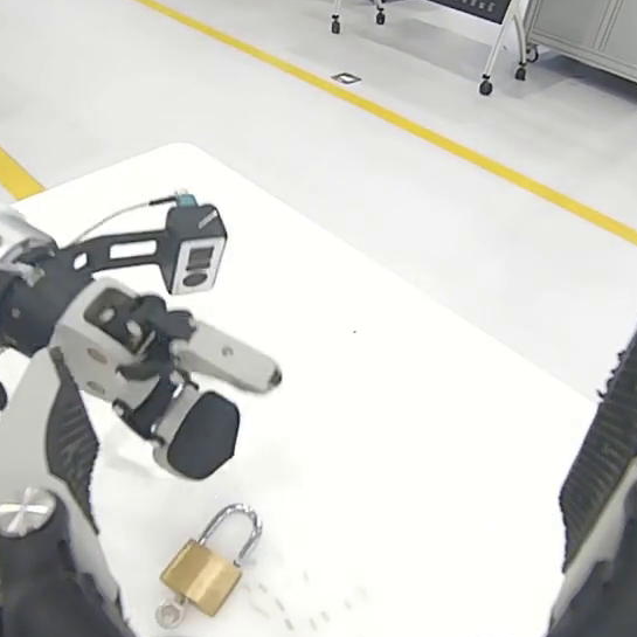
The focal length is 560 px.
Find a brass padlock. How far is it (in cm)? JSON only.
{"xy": [196, 576], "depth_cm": 37.3}
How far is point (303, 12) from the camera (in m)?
3.854
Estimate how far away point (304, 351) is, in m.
0.538
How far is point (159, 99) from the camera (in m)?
2.690
